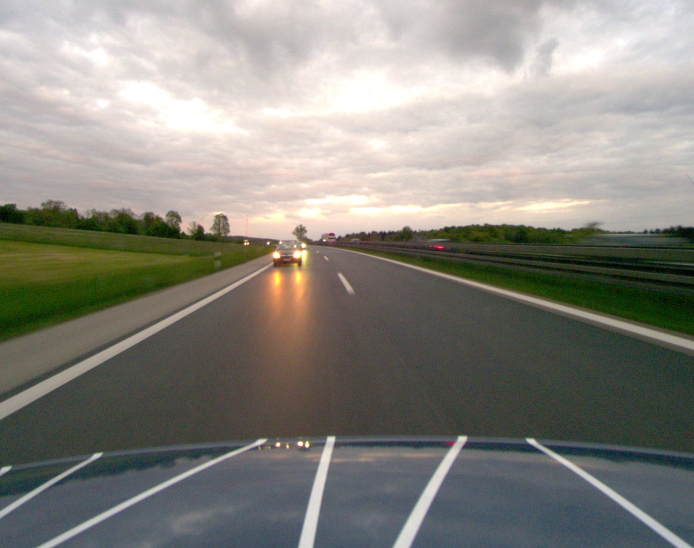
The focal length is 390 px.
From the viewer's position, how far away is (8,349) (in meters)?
6.34

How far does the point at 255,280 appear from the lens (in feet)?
52.4

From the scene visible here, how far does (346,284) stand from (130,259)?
24016mm

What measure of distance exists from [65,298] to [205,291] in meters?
4.13

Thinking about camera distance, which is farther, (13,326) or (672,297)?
(13,326)

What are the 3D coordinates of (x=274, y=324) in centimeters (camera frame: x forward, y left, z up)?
(773, 145, -97)

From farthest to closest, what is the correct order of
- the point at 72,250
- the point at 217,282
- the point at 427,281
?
the point at 72,250, the point at 217,282, the point at 427,281

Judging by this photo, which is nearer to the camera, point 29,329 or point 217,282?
point 29,329

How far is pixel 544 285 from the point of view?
1099 cm

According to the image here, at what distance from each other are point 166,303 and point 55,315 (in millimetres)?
2786

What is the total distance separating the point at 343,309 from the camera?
9216 mm

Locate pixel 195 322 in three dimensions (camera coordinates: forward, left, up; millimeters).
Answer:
(8156, 3203, -1008)

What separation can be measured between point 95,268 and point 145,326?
17938 millimetres

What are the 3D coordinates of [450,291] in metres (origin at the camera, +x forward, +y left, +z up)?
(11.37, -2.94, -0.48)

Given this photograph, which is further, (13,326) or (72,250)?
(72,250)

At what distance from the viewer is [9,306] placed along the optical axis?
8.62m

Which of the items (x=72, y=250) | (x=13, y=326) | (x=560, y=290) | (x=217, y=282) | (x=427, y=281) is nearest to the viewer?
(x=13, y=326)

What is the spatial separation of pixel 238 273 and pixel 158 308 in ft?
31.7

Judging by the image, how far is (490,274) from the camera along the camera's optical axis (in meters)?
14.2

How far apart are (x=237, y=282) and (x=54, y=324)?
8.26 meters

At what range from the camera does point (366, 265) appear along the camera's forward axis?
2316 cm

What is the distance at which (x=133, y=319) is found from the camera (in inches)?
343

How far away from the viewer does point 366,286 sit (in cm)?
1344
